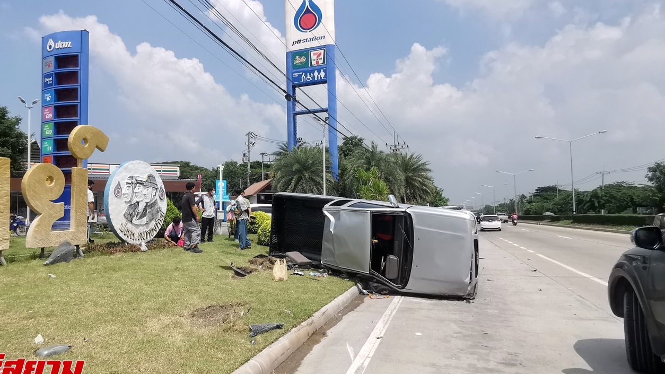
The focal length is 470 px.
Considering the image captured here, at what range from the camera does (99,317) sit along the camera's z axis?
5648 mm

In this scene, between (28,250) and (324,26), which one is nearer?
(28,250)

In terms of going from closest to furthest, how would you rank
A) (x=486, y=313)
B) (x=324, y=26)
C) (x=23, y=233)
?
(x=486, y=313) → (x=23, y=233) → (x=324, y=26)

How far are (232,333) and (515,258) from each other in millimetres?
13383

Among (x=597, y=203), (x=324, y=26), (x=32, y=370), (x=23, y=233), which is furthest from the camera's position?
(x=597, y=203)

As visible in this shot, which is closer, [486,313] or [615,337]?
[615,337]

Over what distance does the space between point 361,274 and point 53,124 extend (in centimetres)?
1963

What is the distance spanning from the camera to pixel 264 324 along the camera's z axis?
5913mm

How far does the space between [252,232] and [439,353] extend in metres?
11.6

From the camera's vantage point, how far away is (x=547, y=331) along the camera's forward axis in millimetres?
6736

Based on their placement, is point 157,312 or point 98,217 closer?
point 157,312

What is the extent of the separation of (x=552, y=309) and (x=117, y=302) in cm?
697

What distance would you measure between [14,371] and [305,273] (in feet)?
22.6

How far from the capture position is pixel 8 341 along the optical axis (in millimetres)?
4521

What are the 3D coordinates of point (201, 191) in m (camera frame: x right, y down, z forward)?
(-5.15, 0.19, 18.00)

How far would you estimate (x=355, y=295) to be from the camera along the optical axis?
9.29 m

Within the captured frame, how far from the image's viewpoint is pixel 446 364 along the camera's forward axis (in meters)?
5.20

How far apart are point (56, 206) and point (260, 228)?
7.12 meters

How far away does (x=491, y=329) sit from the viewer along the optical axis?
22.3 ft

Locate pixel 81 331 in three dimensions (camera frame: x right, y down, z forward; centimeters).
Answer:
(-285, 164, 505)

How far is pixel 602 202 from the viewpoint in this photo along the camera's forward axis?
6967cm

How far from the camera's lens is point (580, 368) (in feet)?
16.8

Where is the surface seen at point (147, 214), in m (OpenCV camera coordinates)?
(-4.99, 0.73, 12.22)
